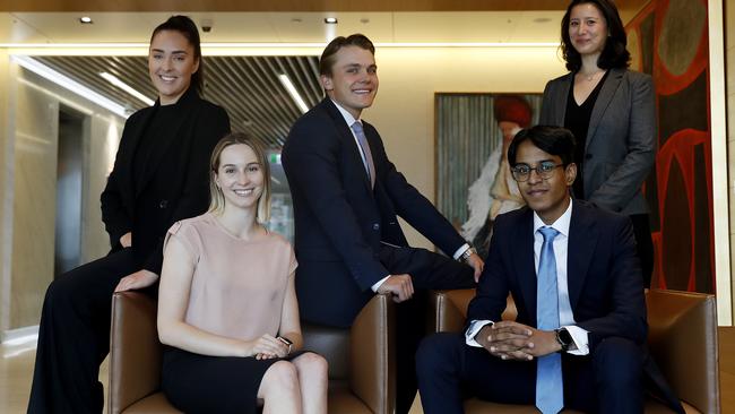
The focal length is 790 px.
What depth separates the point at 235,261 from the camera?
2.64 m

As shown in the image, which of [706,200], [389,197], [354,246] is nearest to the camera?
[354,246]

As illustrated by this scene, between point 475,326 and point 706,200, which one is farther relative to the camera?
point 706,200

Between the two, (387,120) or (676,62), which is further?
(387,120)

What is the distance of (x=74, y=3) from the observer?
6.95 metres

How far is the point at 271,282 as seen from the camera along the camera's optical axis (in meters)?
2.67

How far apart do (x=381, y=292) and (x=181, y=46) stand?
4.18ft

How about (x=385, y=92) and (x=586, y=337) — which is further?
(x=385, y=92)

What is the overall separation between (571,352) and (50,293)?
1.87m

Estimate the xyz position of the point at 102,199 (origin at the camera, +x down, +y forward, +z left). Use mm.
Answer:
(-30, 3182, 1073)

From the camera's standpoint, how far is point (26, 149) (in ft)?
30.6

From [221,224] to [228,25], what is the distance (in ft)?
17.1

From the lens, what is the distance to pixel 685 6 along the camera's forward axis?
18.7 ft

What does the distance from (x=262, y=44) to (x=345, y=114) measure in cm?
531

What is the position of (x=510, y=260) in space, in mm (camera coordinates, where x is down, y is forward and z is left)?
(187, 2730, -497)

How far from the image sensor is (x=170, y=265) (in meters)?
2.55

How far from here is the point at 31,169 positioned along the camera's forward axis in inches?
371

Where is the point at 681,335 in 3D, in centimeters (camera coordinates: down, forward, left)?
(41, 250, -100)

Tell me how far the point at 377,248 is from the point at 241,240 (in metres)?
0.62

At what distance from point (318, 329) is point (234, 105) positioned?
29.1 ft

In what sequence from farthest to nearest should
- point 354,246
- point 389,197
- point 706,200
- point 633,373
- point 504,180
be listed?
point 504,180, point 706,200, point 389,197, point 354,246, point 633,373

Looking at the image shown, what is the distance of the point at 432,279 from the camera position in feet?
10.2

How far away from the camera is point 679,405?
7.84ft
